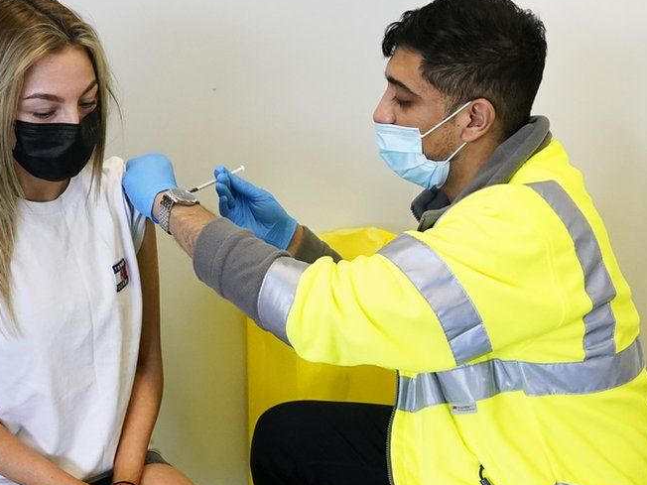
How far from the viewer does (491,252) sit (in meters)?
1.24

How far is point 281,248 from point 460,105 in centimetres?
51

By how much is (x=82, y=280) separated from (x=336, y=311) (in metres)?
0.44

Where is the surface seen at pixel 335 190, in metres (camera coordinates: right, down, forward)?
(0.03, -0.14, 2.20)

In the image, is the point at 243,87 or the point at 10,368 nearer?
the point at 10,368

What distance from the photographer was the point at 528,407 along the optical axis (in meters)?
1.37

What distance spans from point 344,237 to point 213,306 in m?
0.40

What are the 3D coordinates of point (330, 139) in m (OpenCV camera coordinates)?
(0.02, -0.26, 2.14)

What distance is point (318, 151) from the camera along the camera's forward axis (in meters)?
2.13

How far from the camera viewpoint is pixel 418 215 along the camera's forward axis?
1704 mm

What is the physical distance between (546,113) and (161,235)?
1000 mm

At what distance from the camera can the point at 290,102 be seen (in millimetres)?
2025

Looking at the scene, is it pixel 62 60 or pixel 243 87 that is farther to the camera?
pixel 243 87

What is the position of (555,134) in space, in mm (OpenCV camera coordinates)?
(570, -267, 2107)

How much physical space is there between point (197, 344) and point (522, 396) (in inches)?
34.2

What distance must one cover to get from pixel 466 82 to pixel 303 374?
861 mm

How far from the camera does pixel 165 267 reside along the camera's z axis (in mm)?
1892

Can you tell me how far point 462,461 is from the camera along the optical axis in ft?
4.56

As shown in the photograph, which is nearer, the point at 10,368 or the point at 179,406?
the point at 10,368

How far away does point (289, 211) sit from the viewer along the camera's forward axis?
6.90 ft

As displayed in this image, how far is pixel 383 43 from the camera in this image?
1.61 metres
